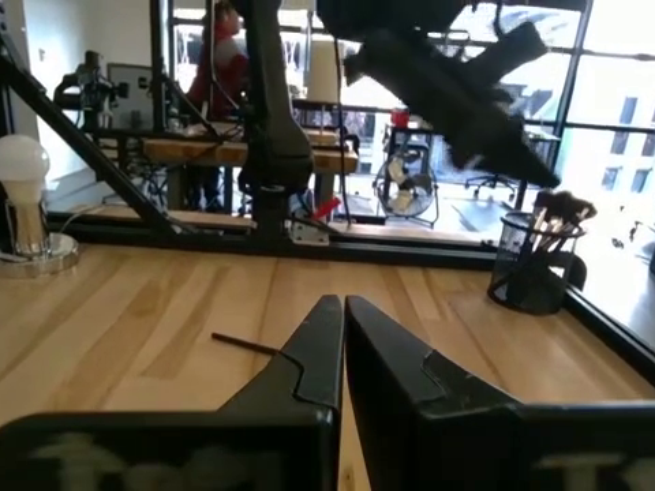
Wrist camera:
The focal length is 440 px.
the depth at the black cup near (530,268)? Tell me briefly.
About 51 cm.
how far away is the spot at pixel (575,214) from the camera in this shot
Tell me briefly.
The camera is 51 cm from the spot at pixel (575,214).
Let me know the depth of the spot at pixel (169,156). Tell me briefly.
It's 161 cm away.
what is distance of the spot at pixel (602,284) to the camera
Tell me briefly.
Its depth is about 285 cm.
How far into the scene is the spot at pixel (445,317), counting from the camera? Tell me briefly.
49 cm from the camera.
